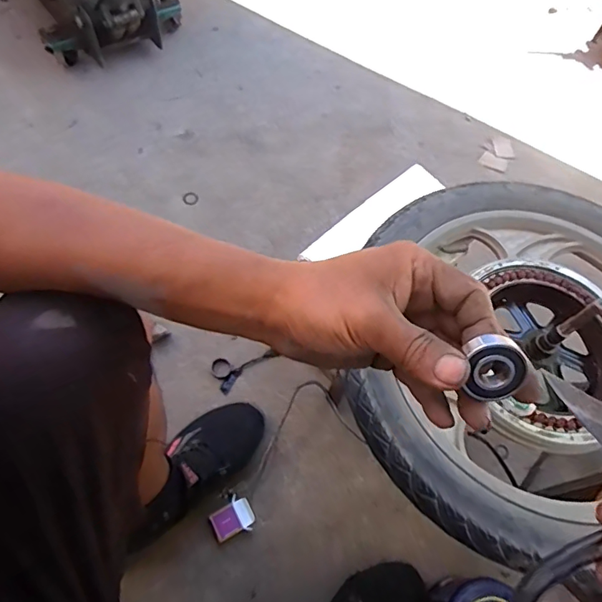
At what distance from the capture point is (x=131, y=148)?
0.975 metres

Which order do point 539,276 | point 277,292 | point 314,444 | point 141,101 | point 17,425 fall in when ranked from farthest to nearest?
1. point 141,101
2. point 314,444
3. point 539,276
4. point 17,425
5. point 277,292

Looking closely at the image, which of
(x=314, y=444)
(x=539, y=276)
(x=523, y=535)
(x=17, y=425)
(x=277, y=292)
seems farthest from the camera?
(x=314, y=444)

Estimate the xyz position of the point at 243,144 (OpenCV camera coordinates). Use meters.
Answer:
(-0.123, -0.336, 1.011)

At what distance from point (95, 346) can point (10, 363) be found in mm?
47

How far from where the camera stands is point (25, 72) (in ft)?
3.584

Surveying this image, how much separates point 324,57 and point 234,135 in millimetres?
322

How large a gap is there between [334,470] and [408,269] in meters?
0.542

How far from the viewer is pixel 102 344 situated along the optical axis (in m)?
0.297

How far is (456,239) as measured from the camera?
0.602 m

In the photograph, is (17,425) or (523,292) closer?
(17,425)

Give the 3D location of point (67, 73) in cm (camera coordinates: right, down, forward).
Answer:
(-53.4, -52.0, 107.0)

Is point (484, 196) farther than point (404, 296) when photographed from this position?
Yes

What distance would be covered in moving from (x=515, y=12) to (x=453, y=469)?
54.35 inches

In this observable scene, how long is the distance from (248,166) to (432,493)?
0.753 meters

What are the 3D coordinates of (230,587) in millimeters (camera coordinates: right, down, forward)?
(-96, 391, 662)

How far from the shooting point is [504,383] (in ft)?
0.805

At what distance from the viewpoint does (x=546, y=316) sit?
1.887 feet

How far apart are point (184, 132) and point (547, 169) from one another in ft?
2.608

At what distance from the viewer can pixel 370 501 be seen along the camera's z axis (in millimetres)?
722

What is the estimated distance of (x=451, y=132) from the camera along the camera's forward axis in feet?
3.421

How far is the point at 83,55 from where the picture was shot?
1044 mm

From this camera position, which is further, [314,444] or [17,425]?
[314,444]
